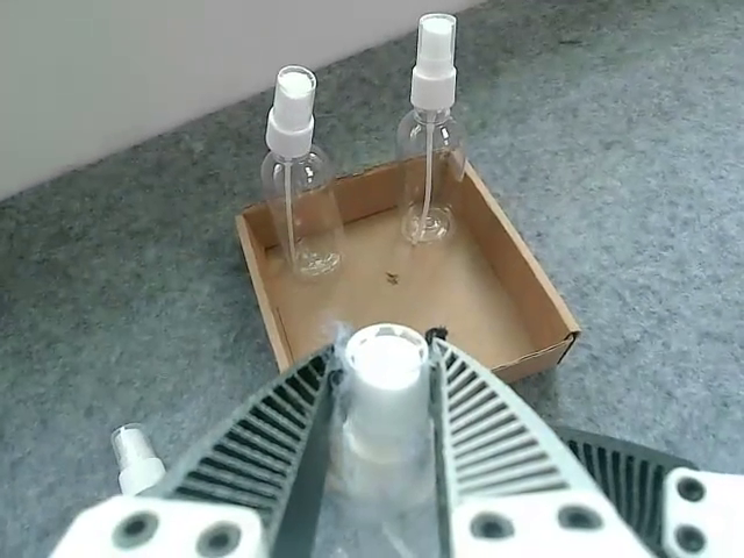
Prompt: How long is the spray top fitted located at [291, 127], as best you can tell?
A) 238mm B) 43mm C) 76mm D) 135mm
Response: B) 43mm

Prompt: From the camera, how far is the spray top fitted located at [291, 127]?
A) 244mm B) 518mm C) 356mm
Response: A) 244mm

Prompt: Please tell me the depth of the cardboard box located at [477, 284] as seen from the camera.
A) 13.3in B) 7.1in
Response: A) 13.3in

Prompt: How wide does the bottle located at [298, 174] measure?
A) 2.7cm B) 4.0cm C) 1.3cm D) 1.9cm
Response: B) 4.0cm

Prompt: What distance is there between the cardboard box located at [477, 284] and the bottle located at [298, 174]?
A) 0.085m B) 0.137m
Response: B) 0.137m

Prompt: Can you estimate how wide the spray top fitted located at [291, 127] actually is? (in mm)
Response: 19mm

